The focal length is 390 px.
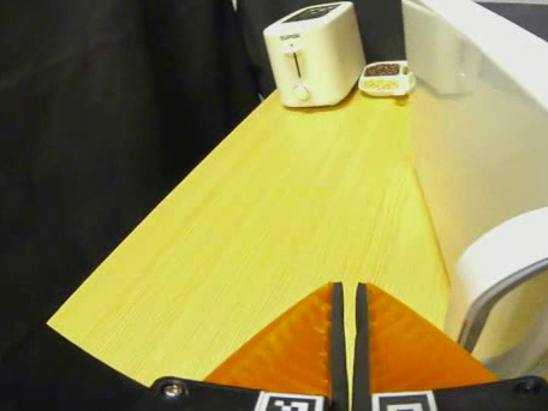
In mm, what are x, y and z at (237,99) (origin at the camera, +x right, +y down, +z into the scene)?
(-89, -272, 849)

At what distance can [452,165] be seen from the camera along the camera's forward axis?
9.04 inches

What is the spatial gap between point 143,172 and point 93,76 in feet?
0.725

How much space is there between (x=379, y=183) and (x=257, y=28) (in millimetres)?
567

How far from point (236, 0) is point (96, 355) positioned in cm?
79.2

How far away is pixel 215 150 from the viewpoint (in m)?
0.550

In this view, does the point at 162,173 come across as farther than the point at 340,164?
Yes

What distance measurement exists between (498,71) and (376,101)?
0.471m

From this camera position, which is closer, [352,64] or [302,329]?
[302,329]

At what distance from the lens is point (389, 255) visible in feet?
1.067

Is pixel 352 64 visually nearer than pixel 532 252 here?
No

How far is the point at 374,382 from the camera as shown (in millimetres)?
90

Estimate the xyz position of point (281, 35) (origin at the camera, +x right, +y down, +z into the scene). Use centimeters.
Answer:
(0.4, -28.5, 52.1)

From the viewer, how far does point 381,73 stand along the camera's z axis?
0.603 m

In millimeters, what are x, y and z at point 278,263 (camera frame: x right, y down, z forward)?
(2, 61, 349)

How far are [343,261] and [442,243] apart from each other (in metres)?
0.088

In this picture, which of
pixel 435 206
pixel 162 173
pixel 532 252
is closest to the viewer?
pixel 532 252

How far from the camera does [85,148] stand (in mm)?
593

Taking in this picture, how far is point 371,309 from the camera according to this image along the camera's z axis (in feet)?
0.417

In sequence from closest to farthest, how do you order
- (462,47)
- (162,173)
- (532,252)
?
(532,252) < (462,47) < (162,173)

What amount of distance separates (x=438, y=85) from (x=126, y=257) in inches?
14.04

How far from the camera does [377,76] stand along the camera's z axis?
1.968 feet

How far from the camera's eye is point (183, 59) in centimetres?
69.5
